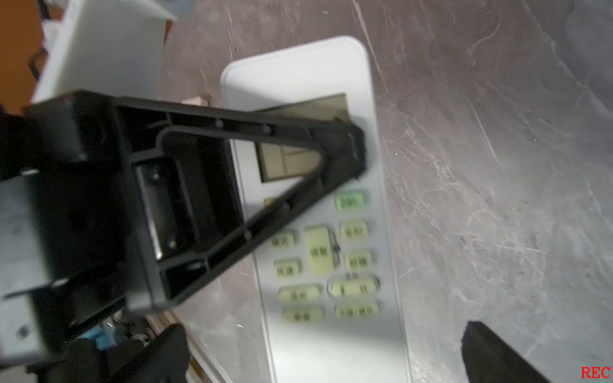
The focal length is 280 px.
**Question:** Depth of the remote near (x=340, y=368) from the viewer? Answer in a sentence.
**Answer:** It's roughly 10.9 centimetres from the lens.

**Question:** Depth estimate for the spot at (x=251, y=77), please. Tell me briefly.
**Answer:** Depth: 10.2 centimetres.

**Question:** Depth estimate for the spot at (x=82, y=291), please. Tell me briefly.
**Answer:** 8.8 centimetres, roughly.

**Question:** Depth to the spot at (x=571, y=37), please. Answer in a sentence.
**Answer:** That's 21.0 centimetres.

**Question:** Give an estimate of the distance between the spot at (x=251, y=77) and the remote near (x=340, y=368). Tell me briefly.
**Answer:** Just about 10.6 centimetres.

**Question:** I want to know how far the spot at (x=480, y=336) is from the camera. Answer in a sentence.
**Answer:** It's about 8.4 centimetres away.

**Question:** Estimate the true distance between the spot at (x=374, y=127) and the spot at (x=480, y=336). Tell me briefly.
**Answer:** Close to 6.9 centimetres.

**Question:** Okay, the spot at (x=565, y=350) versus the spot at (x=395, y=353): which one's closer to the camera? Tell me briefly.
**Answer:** The spot at (x=395, y=353), it seems.

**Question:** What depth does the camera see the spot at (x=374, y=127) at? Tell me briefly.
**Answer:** 9.6 centimetres.

